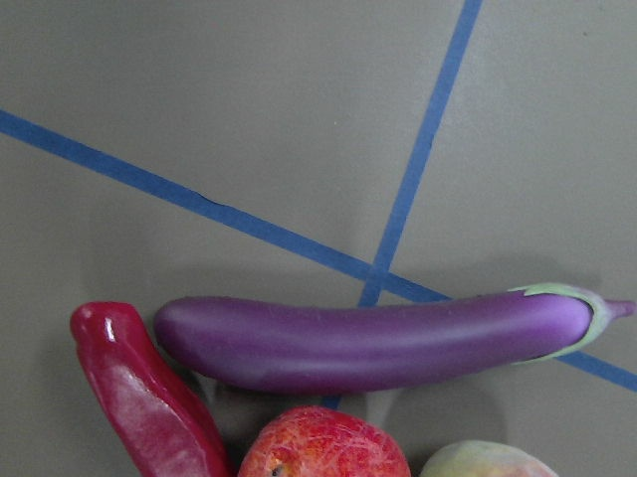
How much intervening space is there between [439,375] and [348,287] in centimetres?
6.3

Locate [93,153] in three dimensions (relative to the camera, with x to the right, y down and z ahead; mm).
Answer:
(-109, -42, 224)

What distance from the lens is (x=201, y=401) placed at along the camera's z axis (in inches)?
8.95

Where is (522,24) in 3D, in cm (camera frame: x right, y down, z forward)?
(12.0, -12.8, 27.2)

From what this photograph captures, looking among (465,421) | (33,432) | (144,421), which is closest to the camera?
(144,421)

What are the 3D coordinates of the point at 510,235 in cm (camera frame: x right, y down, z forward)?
(11.1, -0.3, 26.7)

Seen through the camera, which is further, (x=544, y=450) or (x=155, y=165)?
(x=544, y=450)

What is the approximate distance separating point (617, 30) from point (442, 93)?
5.04 inches

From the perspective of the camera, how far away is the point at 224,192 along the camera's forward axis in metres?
0.24

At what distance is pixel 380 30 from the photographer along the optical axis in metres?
0.25

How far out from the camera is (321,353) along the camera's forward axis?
0.680ft

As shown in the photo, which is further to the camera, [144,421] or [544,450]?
[544,450]

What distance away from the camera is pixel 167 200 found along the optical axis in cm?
23.0

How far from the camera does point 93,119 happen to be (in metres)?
0.23

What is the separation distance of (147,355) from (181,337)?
1.6 cm

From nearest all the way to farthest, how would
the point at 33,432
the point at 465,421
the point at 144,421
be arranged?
the point at 144,421
the point at 33,432
the point at 465,421

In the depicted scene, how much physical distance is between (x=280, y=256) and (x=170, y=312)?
62 millimetres

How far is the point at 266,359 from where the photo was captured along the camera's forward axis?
204 millimetres

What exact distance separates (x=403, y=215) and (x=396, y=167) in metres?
0.03

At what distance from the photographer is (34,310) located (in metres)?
0.22

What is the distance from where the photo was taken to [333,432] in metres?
0.19

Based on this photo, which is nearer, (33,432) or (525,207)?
(33,432)

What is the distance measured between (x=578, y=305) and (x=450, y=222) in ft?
0.25
